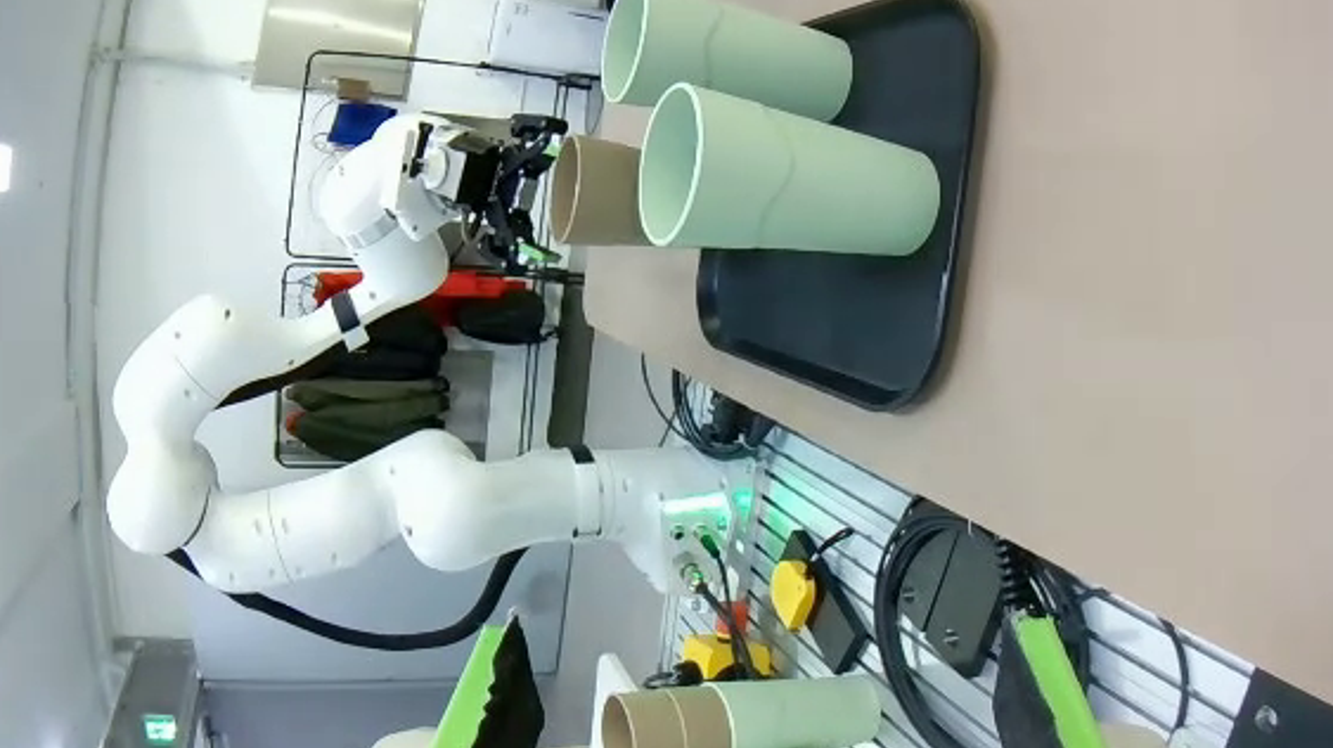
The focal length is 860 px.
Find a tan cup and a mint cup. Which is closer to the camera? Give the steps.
Tan cup: pixel (595, 202), depth ≈ 61.0 cm
Mint cup: pixel (737, 176), depth ≈ 41.6 cm
Compare the depths: 41.6 < 61.0
Closer to the camera: mint cup
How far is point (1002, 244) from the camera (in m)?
0.440
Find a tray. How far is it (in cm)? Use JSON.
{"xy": [848, 325], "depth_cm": 57.0}
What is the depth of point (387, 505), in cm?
87.3
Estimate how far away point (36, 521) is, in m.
2.924
